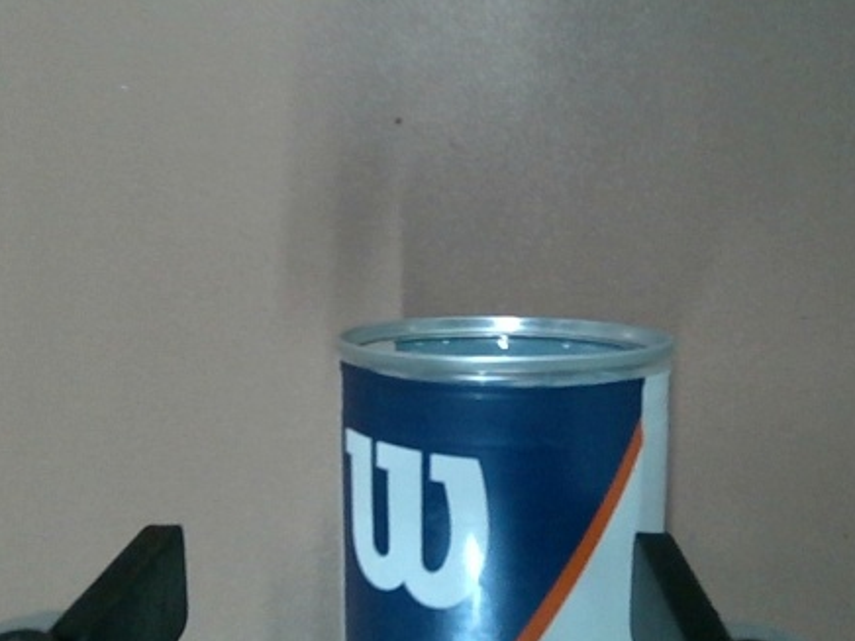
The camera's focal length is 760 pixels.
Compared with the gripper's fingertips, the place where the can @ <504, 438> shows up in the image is higher.
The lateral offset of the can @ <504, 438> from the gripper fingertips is 2 centimetres to the right.
